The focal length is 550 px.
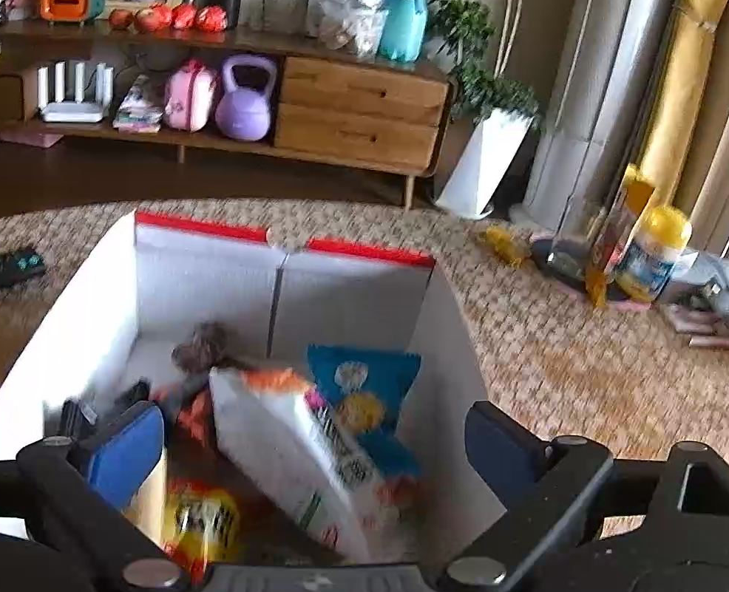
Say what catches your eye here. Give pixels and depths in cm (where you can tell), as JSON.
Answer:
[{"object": "red-and-yellow packet", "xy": [203, 517], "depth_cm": 23.0}, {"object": "dark wrapped sweet", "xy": [203, 344], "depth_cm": 35.4}, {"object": "white snack pack", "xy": [299, 451], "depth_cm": 24.7}, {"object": "blue cookie bag", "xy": [366, 384], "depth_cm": 30.7}, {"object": "yellow-lidded bottle", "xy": [650, 259], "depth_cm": 57.3}, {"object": "glass", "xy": [580, 236]}]

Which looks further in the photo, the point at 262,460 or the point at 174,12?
the point at 174,12

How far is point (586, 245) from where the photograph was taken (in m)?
0.614

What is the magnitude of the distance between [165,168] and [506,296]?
4.716 ft

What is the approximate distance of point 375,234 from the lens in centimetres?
60.6

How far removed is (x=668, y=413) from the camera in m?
0.447

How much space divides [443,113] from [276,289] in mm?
1399

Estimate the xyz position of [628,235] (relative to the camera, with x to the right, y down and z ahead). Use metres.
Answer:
(0.284, -0.062, 0.545)

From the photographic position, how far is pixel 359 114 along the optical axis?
5.228 feet

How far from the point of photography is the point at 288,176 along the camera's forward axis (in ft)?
5.803

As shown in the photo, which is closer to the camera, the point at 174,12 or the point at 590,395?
the point at 590,395

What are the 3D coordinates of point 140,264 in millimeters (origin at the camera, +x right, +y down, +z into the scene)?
(-151, -21, 354)

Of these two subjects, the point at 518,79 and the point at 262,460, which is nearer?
the point at 262,460

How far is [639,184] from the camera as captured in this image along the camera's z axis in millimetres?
522

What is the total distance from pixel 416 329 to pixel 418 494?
122 millimetres

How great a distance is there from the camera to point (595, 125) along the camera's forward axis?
1593mm

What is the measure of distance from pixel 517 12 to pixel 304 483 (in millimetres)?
1753

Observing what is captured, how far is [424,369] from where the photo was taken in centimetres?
35.3
